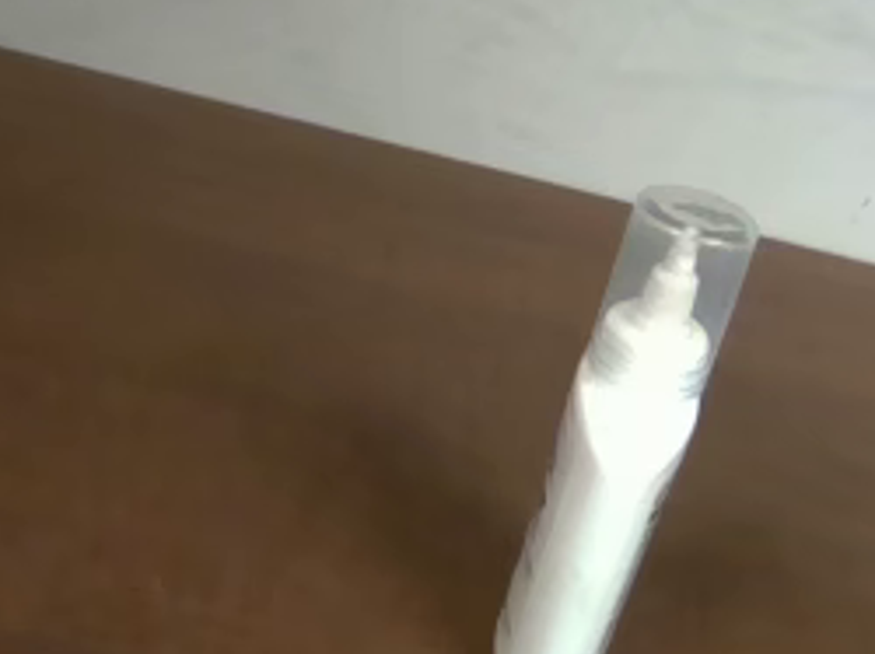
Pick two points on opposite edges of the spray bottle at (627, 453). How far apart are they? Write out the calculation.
Actual size ≈ 2.9 cm
Opposite edges: (559, 431), (675, 470)
Apparent size = sqrt((675 - 559)^2 + (470 - 431)^2) = 122 px
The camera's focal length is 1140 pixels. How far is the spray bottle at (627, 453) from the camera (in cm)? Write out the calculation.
Depth = focal length * actual size / apparent size = 1140 * 2.9 / 122 = 27.1 cm
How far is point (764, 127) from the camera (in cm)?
60.8
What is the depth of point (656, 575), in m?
0.373
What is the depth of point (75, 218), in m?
0.489
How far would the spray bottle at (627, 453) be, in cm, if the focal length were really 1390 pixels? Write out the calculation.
Depth = focal length * actual size / apparent size = 1390 * 2.9 / 122 = 33.0 cm
